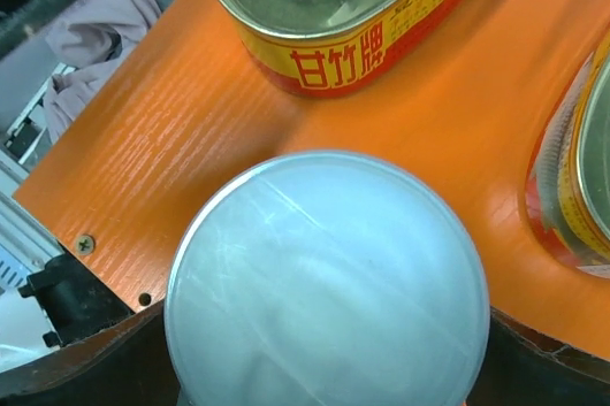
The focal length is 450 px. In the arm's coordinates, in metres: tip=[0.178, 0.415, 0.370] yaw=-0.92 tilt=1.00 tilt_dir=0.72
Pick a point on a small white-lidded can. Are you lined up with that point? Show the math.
Small white-lidded can: pixel (327, 311)
Going straight down, the gripper lands at: (318, 307)
Offset right in the image ≈ 0.009 m
Offset up in the image ≈ 0.000 m
Image right, in the arm's axes = (cos(yaw), sin(yaw)) = (cos(-0.92), sin(-0.92)) = (0.606, -0.796)
Image up, in the arm's axes = (-sin(yaw), cos(yaw)) = (0.796, 0.606)
Move = offset right · image right + offset up · image up = 0.009 · (0.606, -0.796) + 0.000 · (0.796, 0.606) = (0.005, -0.007) m
Goal = tip + move = (0.178, 0.415) + (0.005, -0.007) = (0.183, 0.408) m
Length of the move = √(0.005² + (-0.007)²) = 0.009 m
Lined up (within 0.02 m)? 0.009 < 0.02, so yes
